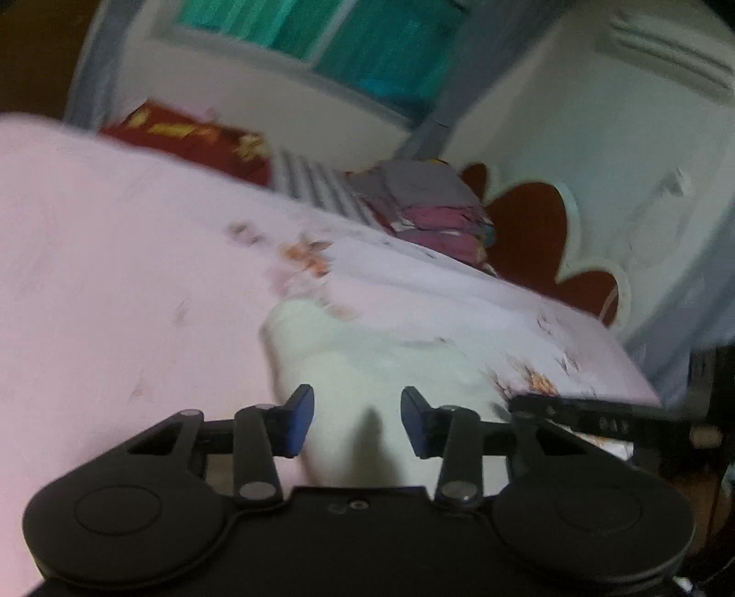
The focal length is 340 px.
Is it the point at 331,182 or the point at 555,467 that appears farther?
the point at 331,182

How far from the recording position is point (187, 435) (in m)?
0.078

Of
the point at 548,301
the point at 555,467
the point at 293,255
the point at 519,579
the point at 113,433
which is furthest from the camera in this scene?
the point at 548,301

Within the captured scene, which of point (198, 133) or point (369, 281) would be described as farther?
point (198, 133)

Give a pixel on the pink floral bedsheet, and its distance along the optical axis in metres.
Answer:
(115, 276), 0.191 metres

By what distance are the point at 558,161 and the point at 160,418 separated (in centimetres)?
193.0

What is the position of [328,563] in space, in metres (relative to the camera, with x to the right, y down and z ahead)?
(-0.006, 0.039, 0.043)

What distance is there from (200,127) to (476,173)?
5.018 feet

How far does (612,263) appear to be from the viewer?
1137mm

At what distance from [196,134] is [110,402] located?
3.685 ft

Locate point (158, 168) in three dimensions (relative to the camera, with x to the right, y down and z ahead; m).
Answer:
(-0.239, -0.169, 0.319)

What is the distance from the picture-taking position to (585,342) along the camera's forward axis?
0.747 meters

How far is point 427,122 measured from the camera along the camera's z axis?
67.41 inches

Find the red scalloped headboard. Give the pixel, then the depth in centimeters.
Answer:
(533, 234), 147.9 centimeters

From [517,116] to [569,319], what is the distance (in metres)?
1.584

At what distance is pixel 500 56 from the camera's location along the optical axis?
145.4cm

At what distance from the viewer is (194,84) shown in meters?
1.221

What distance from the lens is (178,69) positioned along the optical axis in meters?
1.133

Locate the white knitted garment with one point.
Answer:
[377, 368]

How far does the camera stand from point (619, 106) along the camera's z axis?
1121 mm
